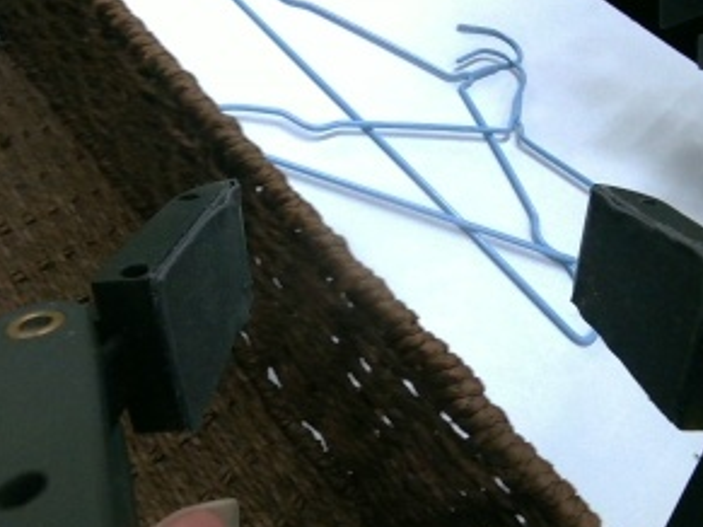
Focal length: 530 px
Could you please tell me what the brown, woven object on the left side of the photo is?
It appears to be a woven basket.

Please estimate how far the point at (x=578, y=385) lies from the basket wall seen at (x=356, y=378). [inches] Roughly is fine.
7

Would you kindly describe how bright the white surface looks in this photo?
The white surface looks very bright, with a soft grey shadow towards the right.

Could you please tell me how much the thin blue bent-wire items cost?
I'm sorry, but their price can't be told from this photo.

